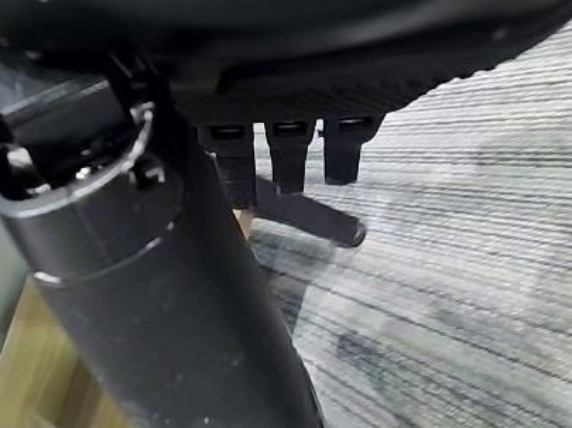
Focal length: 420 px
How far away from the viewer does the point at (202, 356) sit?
From the lens, the point at (202, 356) is about 2.7in away.
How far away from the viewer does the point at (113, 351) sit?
From the lens, the point at (113, 351) is about 2.5in away.
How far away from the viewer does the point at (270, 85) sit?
From the lens, the point at (270, 85) is about 2.4in away.
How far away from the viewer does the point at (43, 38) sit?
From the lens, the point at (43, 38) is about 1.9in away.
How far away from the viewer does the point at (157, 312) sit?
From the lens, the point at (157, 312) is about 2.4in away.
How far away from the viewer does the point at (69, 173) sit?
From the lens, the point at (69, 173) is about 2.3in away.
